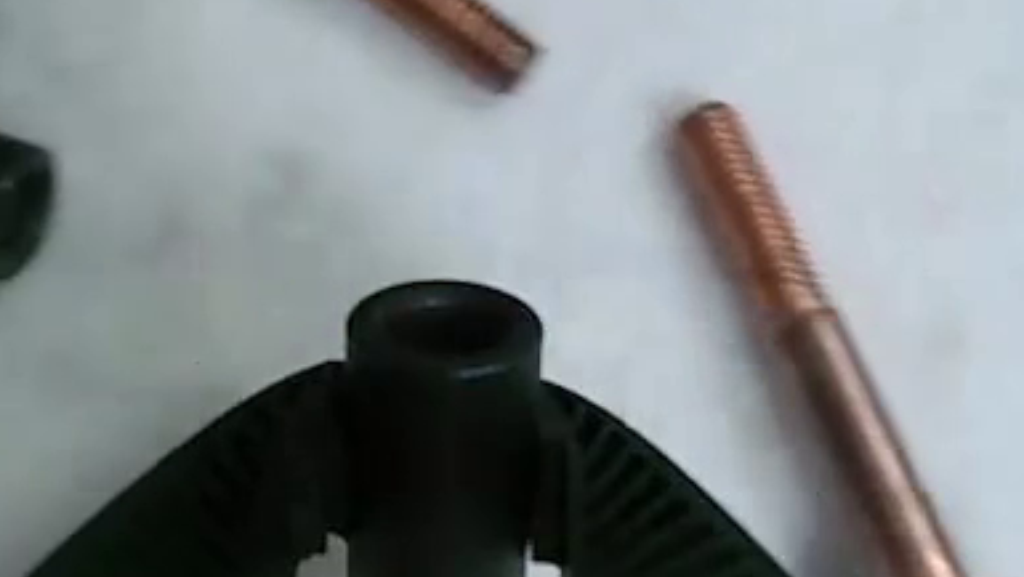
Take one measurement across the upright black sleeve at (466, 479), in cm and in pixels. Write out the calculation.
True size ≈ 1.9 cm
Edges: (355, 479), (541, 479)
Size in the image = 541 - 355 = 186 px
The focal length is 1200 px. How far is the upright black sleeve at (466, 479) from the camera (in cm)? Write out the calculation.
Depth = focal length * true size / size in the image = 1200 * 1.9 / 186 = 12.3 cm
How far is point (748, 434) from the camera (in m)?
0.15
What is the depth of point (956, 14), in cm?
16.7
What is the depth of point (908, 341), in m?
0.16
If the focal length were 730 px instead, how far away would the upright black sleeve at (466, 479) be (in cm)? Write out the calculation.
Depth = focal length * true size / size in the image = 730 * 1.9 / 186 = 7.5 cm
